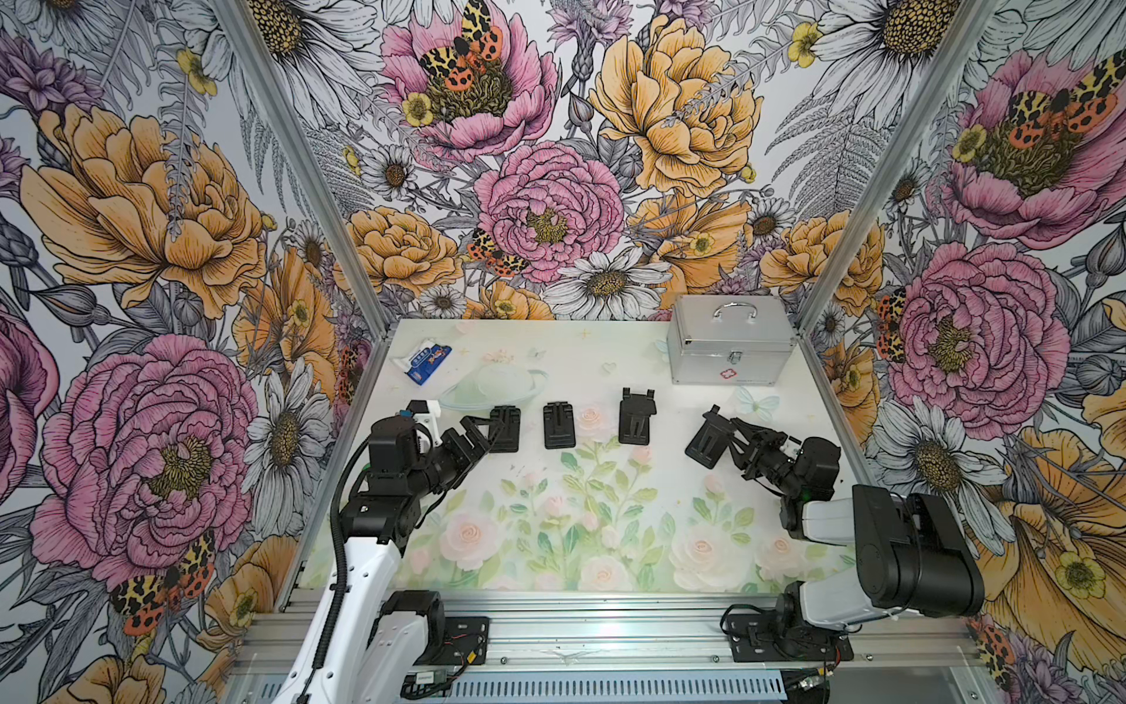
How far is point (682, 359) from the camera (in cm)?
103.9
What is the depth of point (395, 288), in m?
1.184
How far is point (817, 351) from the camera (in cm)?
124.1
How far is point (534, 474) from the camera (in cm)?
95.7
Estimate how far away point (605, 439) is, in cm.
101.7
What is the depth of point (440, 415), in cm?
73.4
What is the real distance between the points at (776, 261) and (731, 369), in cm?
31.3
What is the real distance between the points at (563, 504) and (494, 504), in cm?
14.2
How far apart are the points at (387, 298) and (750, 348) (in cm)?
94.4
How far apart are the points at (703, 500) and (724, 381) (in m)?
0.316
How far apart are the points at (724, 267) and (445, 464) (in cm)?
84.4
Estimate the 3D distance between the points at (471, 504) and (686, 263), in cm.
76.5
